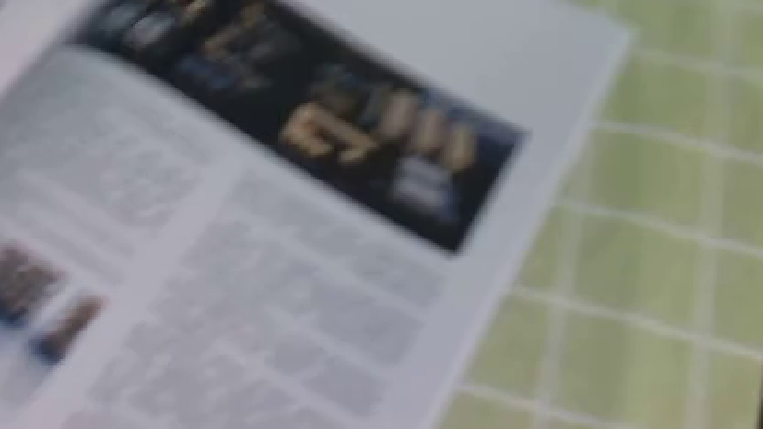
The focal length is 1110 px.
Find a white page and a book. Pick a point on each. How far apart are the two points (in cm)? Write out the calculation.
White page: at (327, 291), depth: about 39.9 cm
Book: at (199, 150), depth: about 43.4 cm
Gap in the image plane: about 7.1 cm
Depth gap = 43.4 - 39.9 = 3.5 cm
Distance = sqrt(gap in the image plane^2 + depth gap^2) = sqrt(7.1^2 + 3.5^2) = 7.9 cm
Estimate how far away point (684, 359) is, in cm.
38.5
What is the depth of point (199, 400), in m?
0.377
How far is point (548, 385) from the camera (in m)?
0.379
